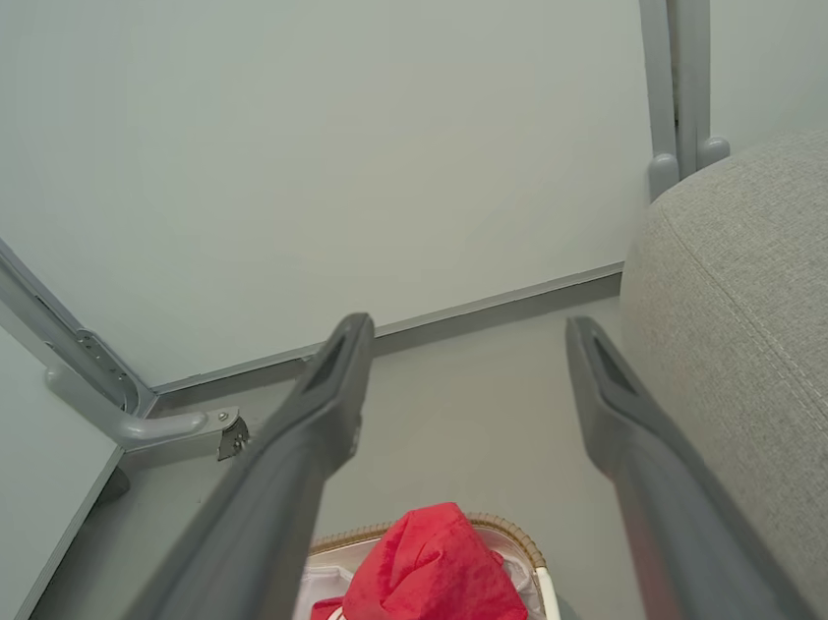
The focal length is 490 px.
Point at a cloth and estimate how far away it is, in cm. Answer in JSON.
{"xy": [433, 596], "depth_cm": 36.8}
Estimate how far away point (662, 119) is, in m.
0.621
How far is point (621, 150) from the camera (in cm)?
64.9
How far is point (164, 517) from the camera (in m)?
0.763
